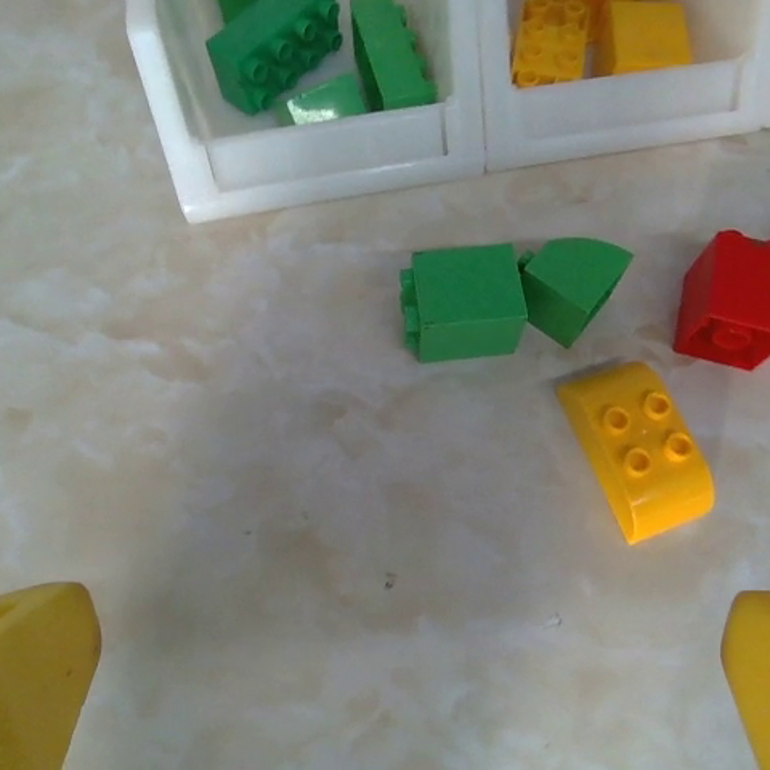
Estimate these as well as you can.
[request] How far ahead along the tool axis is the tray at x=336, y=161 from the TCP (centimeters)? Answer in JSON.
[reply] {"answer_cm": 18.7}
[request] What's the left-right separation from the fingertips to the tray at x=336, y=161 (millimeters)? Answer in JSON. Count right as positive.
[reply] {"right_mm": -29}
